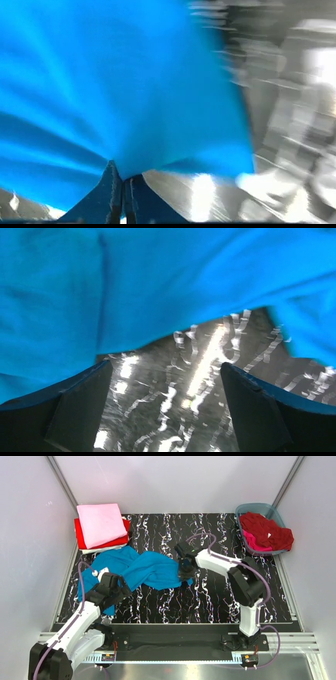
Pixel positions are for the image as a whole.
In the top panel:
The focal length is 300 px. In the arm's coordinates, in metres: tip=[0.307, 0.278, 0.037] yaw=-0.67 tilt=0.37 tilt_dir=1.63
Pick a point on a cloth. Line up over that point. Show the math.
Cloth: at (69, 72)
Spot straight below the gripper: (127, 157)
Gap right in the image ≈ -0.030 m
Gap up in the image ≈ 0.041 m
Image right, in the arm's axes = (cos(yaw), sin(yaw)) = (cos(-0.67), sin(-0.67)) = (0.784, -0.621)
Image up, in the arm's axes = (-sin(yaw), cos(yaw)) = (0.621, 0.784)
Move = gap right · image right + gap up · image up = -0.030 · (0.784, -0.621) + 0.041 · (0.621, 0.784) = (0.002, 0.051) m
New position = tip + move = (0.307, 0.278) + (0.002, 0.051) = (0.309, 0.329) m
Distance to move = √(0.002² + 0.051²) = 0.051 m
Lined up before the move (within 0.02 m)? 0.051 ≥ 0.02, so no
